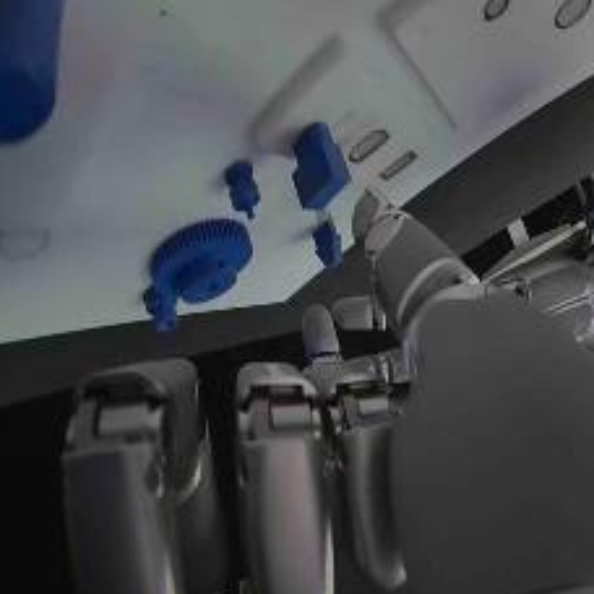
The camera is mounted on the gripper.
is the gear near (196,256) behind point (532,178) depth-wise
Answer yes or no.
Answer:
no
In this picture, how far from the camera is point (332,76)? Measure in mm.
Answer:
130 millimeters
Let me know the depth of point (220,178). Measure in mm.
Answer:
168 millimeters
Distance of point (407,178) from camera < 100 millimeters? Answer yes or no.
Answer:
no
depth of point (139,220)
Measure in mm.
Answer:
166 millimeters
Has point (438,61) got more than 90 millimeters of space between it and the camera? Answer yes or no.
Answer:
yes
